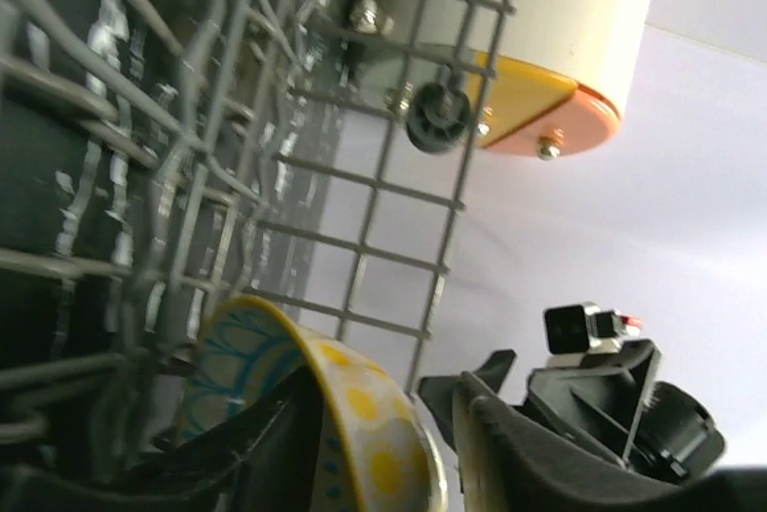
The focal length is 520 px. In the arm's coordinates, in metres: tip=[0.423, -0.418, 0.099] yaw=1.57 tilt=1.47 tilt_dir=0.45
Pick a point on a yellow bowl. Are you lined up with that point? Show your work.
Yellow bowl: at (368, 483)
Where the gripper would land if lowered straight down: (115, 321)
Offset right in the image ≈ -0.002 m
Offset up in the image ≈ 0.042 m (as if seen from straight overhead; perspective puts the point's pixel below the landing spot)
Image right, in the arm's axes = (cos(yaw), sin(yaw)) = (cos(1.57), sin(1.57)) = (0.001, 1.000)
Image up, in the arm's axes = (-sin(yaw), cos(yaw)) = (-1.000, 0.001)
Move = offset right · image right + offset up · image up = -0.002 · (0.001, 1.000) + 0.042 · (-1.000, 0.001) = (-0.042, -0.002) m
Goal = tip + move = (0.423, -0.418) + (-0.042, -0.002) = (0.381, -0.420) m
Length of the move = √((-0.042)² + (-0.002)²) = 0.042 m
Lined up (within 0.02 m)? 0.042 ≥ 0.02, so no
